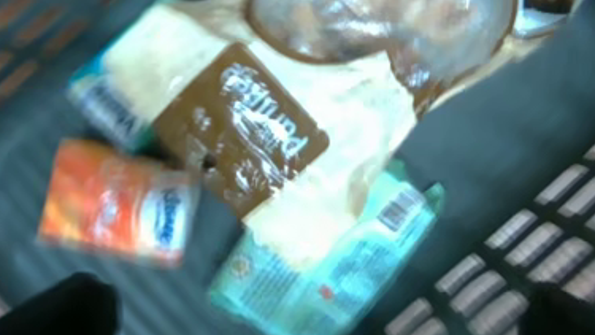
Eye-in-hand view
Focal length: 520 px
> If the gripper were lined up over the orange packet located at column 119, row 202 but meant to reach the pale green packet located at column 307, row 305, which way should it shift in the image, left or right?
Right
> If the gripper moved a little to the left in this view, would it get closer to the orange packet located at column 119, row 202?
Yes
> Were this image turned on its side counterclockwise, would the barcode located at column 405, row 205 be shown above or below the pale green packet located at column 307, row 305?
Above
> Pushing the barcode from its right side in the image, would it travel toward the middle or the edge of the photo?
The middle
